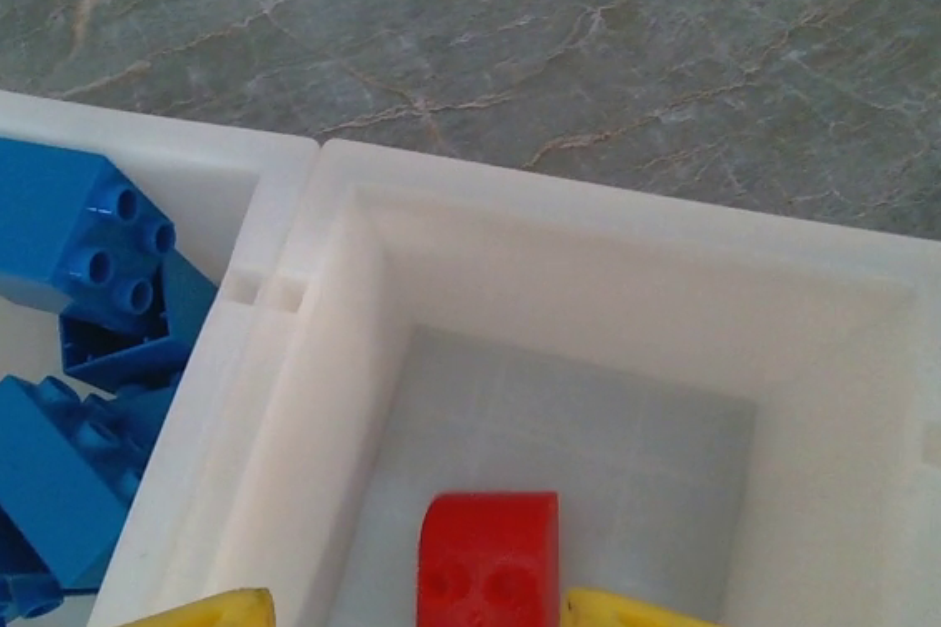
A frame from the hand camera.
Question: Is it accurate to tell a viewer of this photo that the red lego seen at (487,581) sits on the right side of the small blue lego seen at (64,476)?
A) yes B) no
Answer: A)

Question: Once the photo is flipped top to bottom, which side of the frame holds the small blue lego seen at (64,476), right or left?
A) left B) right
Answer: A)

